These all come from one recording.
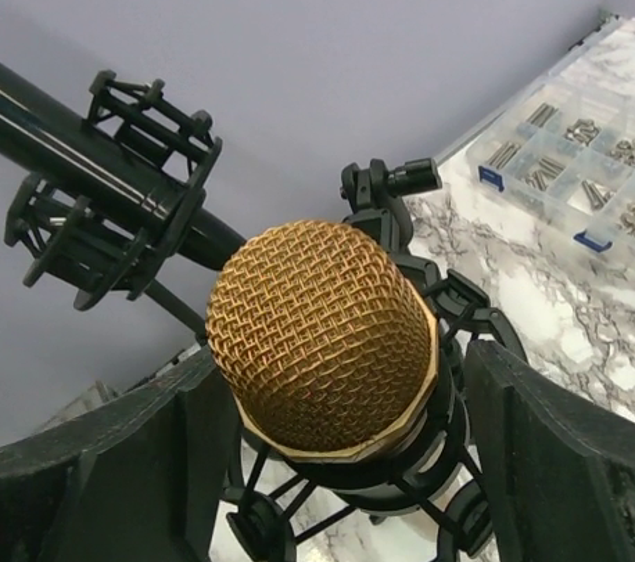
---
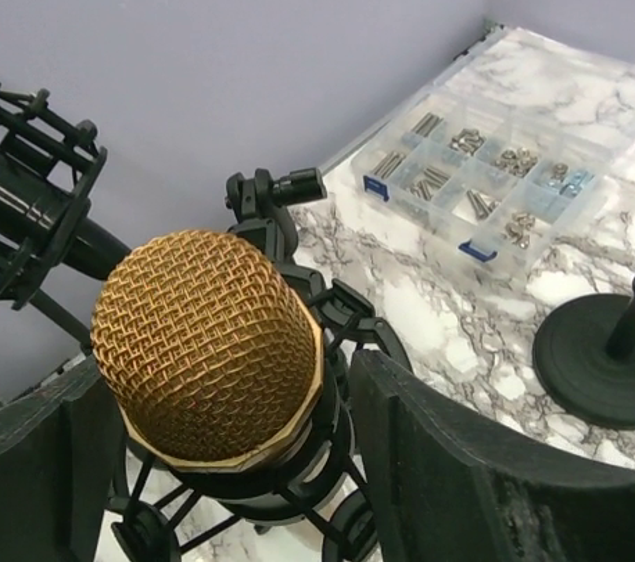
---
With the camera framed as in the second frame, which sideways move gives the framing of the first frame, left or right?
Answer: Left
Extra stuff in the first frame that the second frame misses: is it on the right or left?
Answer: Left
